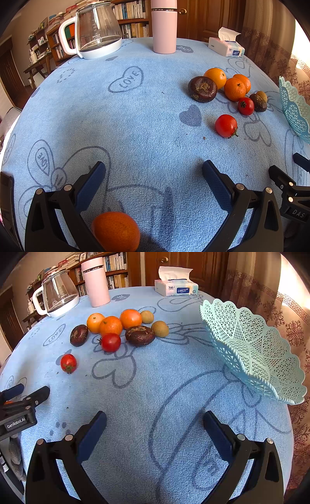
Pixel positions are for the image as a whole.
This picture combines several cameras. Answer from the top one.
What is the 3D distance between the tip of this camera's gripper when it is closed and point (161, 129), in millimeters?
35

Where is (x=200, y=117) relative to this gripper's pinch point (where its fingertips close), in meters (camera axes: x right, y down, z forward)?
(0.061, -0.048, 0.014)

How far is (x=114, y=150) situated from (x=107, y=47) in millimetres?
316

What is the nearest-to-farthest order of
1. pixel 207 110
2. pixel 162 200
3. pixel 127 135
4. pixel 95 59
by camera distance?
pixel 162 200
pixel 127 135
pixel 207 110
pixel 95 59

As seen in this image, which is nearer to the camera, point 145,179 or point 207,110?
point 145,179

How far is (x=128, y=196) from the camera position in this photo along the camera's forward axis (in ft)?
0.302

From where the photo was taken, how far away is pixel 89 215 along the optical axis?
7.6 cm

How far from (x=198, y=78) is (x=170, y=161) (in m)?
0.123

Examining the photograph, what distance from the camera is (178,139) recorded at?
0.415ft

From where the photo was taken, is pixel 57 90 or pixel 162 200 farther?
pixel 57 90

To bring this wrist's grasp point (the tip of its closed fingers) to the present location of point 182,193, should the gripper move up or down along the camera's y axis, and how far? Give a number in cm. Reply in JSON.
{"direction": "down", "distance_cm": 2.4}

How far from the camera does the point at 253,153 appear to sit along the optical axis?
0.109 metres

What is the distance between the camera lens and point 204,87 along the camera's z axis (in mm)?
149

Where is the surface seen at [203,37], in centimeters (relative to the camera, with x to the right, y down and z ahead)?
(50.5, -91.7, 87.4)

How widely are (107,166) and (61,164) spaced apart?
6.3 cm

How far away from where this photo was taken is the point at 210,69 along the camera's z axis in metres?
0.158

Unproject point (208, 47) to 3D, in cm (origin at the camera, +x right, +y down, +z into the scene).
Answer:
(20.2, -29.9, 33.5)

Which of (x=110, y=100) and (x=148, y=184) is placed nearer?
(x=148, y=184)

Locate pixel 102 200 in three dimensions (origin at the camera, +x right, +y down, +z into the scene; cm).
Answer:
(-4.7, 6.7, 8.7)

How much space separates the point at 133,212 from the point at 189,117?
0.404 ft

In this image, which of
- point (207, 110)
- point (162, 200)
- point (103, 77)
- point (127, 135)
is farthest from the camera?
point (103, 77)

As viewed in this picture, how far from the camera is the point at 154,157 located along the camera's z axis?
0.377 ft

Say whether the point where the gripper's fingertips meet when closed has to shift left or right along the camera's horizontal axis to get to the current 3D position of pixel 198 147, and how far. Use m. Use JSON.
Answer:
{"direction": "right", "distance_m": 0.048}

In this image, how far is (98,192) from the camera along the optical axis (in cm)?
9.2

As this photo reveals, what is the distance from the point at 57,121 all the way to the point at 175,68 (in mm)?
233

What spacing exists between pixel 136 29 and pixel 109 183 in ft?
4.046

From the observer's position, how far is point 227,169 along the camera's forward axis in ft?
0.339
